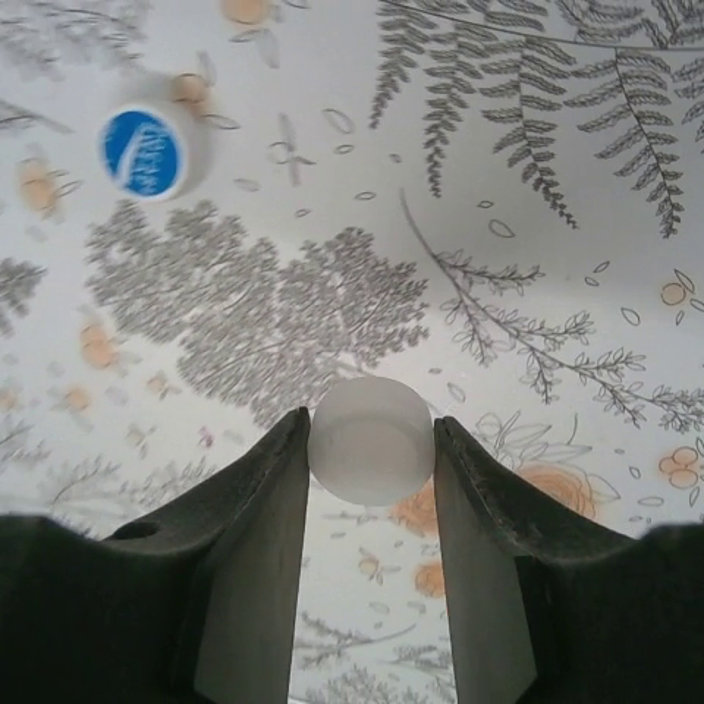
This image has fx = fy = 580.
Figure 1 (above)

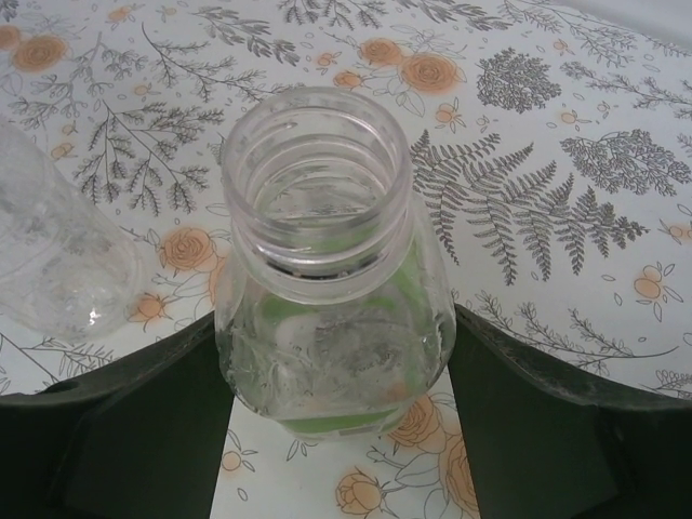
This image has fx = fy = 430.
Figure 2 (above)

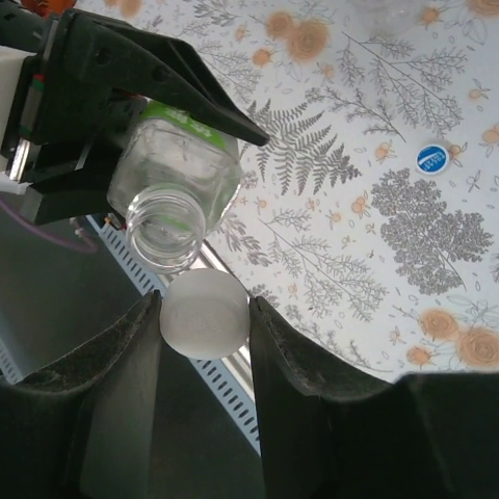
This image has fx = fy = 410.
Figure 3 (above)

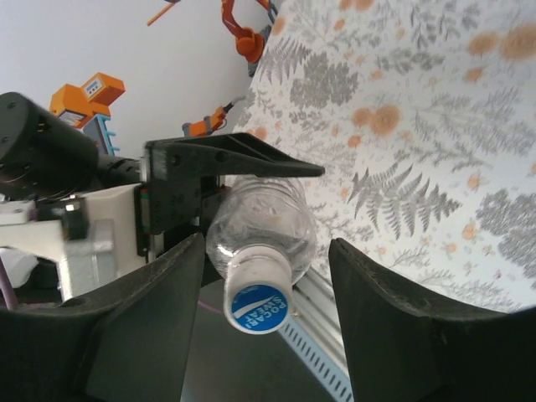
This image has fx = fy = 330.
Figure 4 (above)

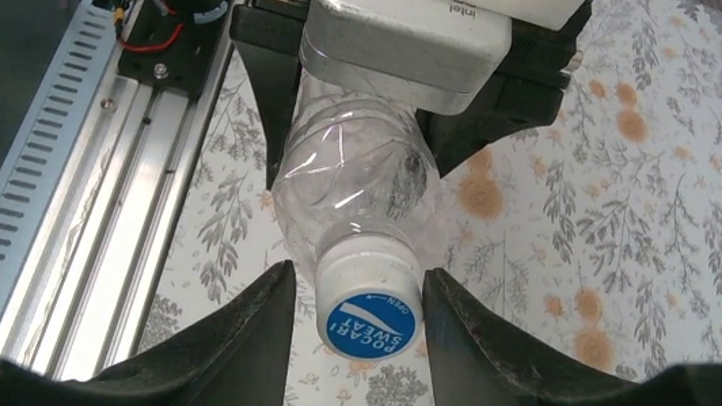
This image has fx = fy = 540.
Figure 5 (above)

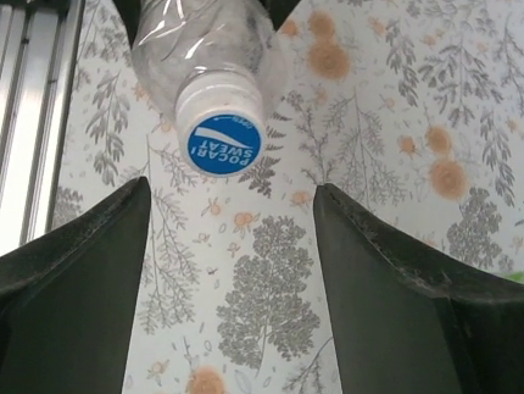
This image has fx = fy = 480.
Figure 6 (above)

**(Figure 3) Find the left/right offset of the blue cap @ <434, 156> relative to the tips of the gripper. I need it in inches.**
Maybe 8.3 inches right.

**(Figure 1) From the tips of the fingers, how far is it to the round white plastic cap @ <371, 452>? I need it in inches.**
roughly 0.4 inches

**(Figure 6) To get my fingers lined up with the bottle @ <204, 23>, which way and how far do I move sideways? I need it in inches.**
0.4 inches left to line up with the bottle @ <204, 23>.

